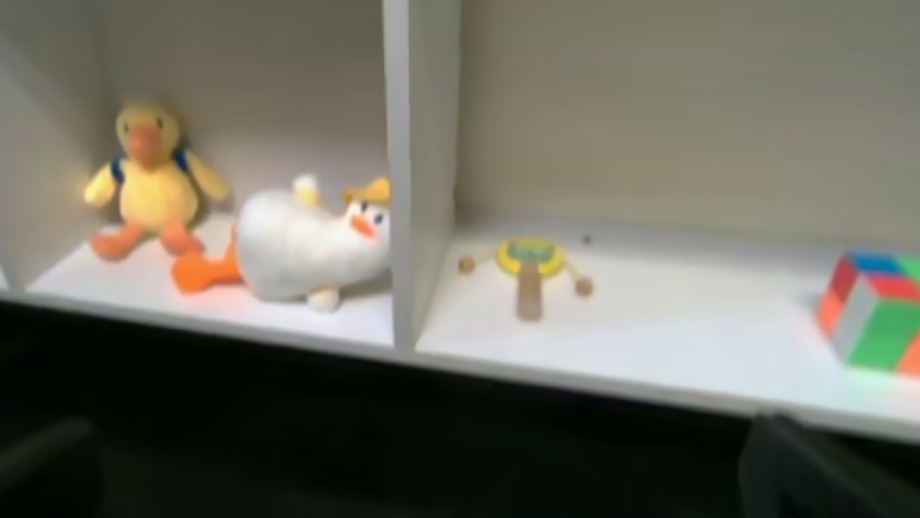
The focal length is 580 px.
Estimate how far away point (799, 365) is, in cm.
34.5
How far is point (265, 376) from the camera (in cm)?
47.9
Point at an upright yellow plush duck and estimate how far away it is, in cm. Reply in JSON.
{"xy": [154, 178], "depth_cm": 48.8}
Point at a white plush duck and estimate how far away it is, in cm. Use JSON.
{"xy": [302, 247], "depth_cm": 38.8}
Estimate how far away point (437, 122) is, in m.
0.381
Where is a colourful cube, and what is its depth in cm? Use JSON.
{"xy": [883, 312], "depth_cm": 31.6}
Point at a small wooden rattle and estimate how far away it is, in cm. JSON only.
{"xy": [526, 266], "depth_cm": 43.0}
